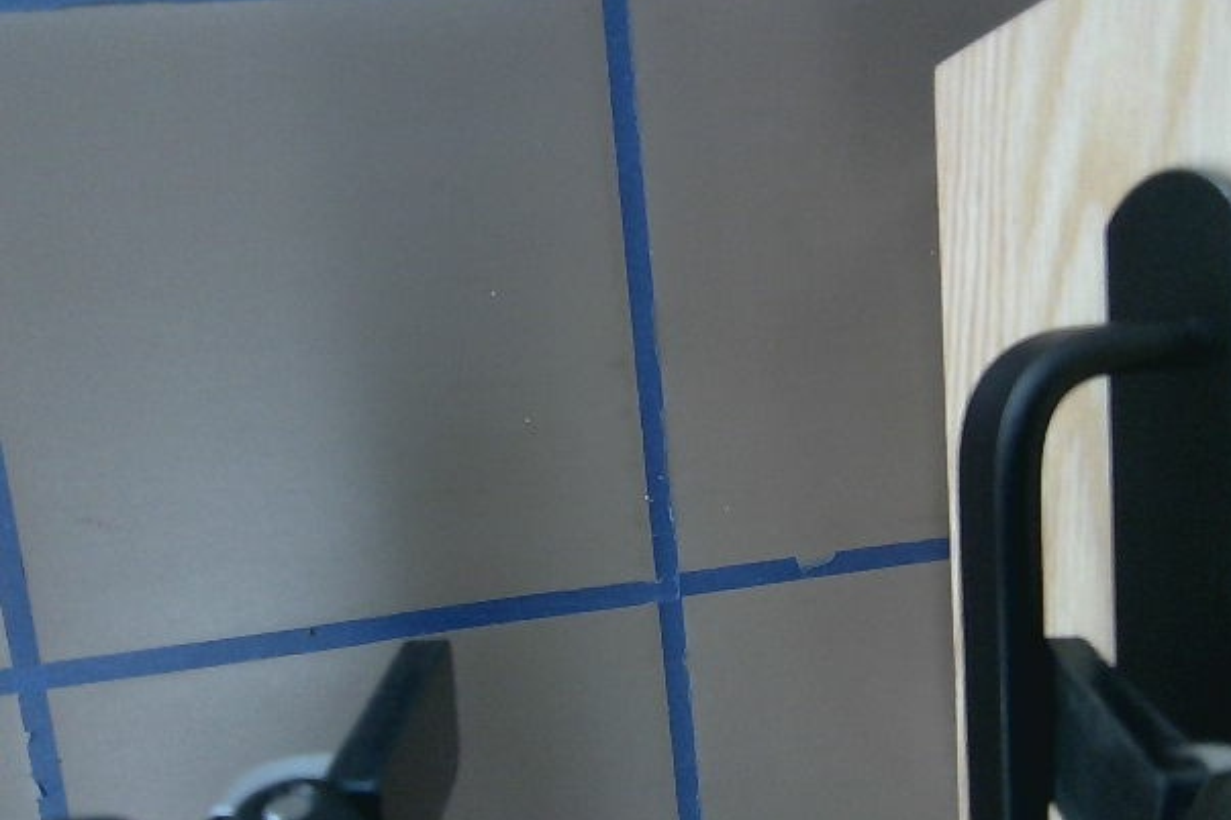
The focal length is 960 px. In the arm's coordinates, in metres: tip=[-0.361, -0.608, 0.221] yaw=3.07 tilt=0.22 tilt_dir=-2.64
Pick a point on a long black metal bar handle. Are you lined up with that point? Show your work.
Long black metal bar handle: pixel (1003, 661)
Going straight down, the gripper lands at: (614, 489)
Offset right in the image ≈ 0.031 m
Offset up in the image ≈ 0.008 m (measured parallel to the ground, though from here the point appears below the landing spot)
Image right, in the arm's axes = (cos(yaw), sin(yaw)) = (cos(3.07), sin(3.07)) = (-0.997, 0.072)
Image up, in the arm's axes = (-sin(yaw), cos(yaw)) = (-0.072, -0.997)
Move = offset right * image right + offset up * image up = 0.031 * (-0.997, 0.072) + 0.008 * (-0.072, -0.997) = (-0.031, -0.006) m
Target = tip + move = (-0.361, -0.608) + (-0.031, -0.006) = (-0.392, -0.614) m
Length of the move = sqrt((-0.031)^2 + (-0.006)^2) = 0.032 m
Lined up (within 0.02 m)? 0.032 >= 0.02, so no
